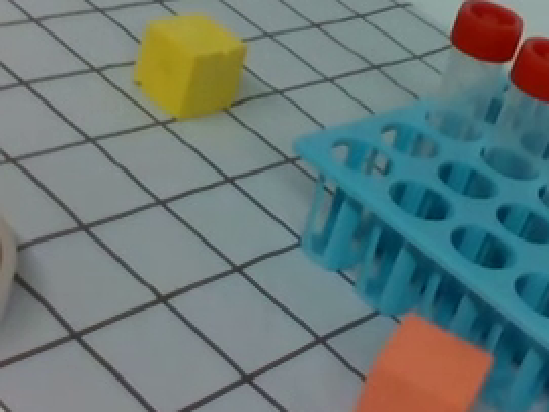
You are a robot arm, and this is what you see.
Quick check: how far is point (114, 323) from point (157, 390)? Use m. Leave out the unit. 0.034
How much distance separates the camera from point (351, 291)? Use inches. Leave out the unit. 19.6
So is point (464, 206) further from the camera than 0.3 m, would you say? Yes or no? Yes
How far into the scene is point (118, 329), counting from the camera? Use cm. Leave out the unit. 44.6
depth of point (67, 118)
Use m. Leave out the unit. 0.544
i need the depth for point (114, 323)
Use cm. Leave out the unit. 44.8
